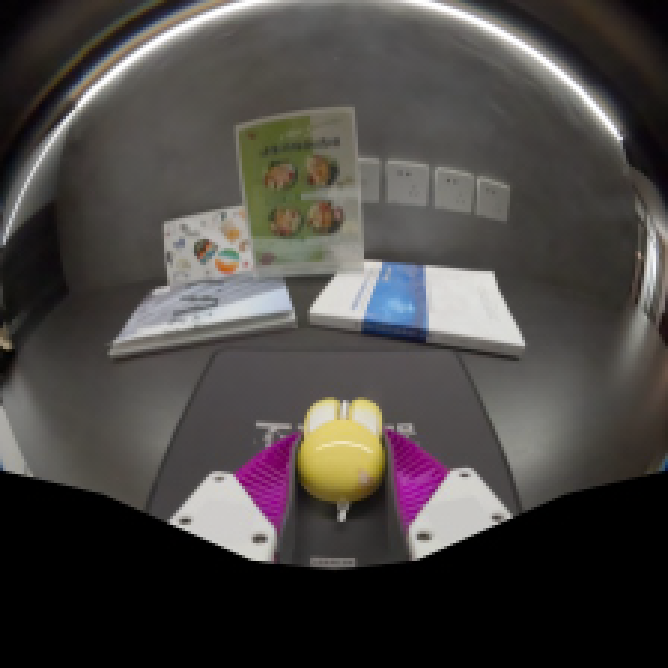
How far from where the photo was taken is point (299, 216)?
1.394 ft

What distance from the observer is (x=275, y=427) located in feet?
0.702

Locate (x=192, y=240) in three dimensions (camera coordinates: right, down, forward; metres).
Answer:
(-0.303, -0.198, 0.471)

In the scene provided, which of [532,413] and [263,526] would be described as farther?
[532,413]

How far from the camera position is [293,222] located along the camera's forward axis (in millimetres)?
431

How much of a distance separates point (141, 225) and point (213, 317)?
16.49 inches

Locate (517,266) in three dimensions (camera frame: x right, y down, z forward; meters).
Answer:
(0.457, -0.166, 0.517)

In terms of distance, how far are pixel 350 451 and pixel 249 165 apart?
1.506 ft

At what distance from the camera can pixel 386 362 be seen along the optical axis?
28.8 centimetres

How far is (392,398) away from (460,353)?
0.128 metres

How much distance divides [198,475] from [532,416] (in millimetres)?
328

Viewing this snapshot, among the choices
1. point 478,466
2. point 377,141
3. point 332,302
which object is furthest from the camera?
point 377,141

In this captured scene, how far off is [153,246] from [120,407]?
477mm

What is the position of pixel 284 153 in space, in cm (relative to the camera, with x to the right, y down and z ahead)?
(-8.4, -30.4, 35.9)

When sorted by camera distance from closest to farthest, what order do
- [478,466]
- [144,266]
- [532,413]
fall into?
1. [478,466]
2. [532,413]
3. [144,266]

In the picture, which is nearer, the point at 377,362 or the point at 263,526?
the point at 263,526

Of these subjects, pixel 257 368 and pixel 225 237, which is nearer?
pixel 257 368

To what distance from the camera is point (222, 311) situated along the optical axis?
14.57 inches

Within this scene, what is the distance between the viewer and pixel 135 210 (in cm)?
45.5

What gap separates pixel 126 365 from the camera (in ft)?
0.911

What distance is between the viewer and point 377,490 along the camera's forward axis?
0.538 ft

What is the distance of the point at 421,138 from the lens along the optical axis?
387 mm

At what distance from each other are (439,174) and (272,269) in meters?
0.391
